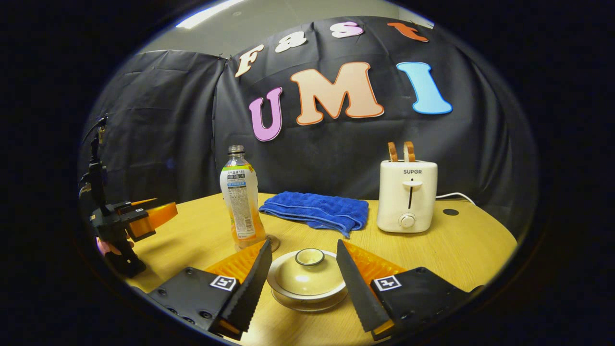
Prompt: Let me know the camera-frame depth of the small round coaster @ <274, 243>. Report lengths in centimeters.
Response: 28.7 cm from the camera.

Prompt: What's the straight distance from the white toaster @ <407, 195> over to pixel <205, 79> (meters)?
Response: 1.429 m

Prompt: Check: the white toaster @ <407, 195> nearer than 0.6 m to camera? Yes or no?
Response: Yes

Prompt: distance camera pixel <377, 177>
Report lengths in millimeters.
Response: It's roughly 569 mm from the lens.

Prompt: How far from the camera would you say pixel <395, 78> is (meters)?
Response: Roughly 0.428 m from the viewpoint.

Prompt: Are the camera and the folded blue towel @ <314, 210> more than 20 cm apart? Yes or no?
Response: Yes

